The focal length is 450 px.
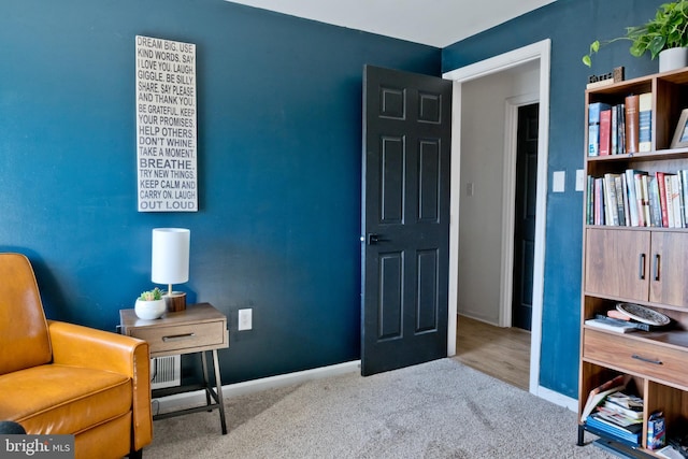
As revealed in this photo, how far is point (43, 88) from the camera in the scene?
2.20m

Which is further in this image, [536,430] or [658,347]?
[536,430]

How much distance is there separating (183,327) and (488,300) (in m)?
3.23

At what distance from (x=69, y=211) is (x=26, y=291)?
439 mm

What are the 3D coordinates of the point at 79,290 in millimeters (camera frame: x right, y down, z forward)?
(-1351, 312, 2312)

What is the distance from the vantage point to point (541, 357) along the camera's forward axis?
8.80 feet

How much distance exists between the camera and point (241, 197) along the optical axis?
269 centimetres

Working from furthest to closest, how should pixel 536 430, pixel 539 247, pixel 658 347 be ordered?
1. pixel 539 247
2. pixel 536 430
3. pixel 658 347

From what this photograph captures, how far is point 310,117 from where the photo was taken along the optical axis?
289cm

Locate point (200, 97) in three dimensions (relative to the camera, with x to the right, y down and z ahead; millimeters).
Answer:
(-808, -744, 2553)

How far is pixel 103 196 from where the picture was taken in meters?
2.34

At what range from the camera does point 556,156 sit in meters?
2.61

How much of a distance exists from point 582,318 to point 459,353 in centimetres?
149

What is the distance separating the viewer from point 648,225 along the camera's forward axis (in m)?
1.93

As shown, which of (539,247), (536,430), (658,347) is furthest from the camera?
(539,247)

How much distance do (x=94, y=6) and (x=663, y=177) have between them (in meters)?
2.77

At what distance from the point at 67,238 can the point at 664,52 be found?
2.88 meters

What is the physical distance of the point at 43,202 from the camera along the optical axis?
222 centimetres

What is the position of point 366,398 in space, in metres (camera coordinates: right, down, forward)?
(0.13, 0.98, 2.65)

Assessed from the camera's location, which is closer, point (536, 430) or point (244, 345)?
point (536, 430)

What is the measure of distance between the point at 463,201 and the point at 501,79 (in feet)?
4.07

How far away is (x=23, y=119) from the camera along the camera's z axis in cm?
217

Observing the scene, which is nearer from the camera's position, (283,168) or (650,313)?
(650,313)
